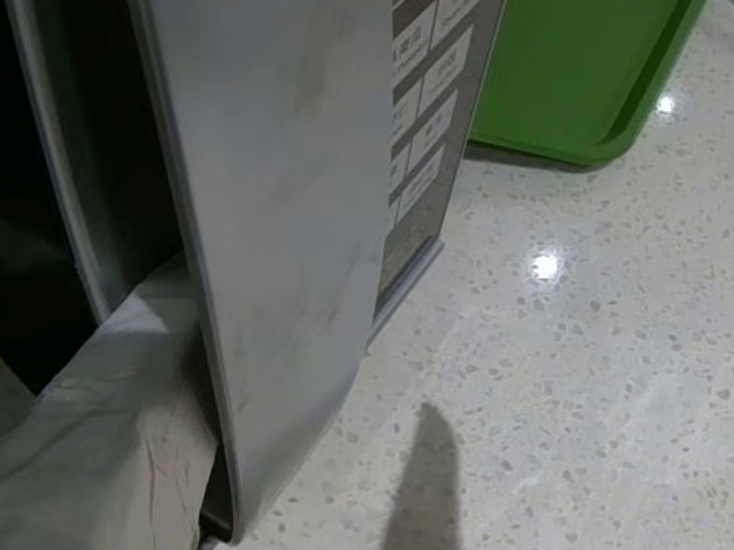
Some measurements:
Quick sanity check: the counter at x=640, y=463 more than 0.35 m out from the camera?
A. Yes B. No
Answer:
B
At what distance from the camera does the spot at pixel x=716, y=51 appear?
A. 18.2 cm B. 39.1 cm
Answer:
B
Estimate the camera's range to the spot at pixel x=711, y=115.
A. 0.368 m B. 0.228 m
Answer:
A
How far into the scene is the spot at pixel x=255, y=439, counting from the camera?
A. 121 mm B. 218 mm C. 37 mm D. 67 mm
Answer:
A
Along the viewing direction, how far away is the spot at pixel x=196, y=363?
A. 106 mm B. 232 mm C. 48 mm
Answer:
A
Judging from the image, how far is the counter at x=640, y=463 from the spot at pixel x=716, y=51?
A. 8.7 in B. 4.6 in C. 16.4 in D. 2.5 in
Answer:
A
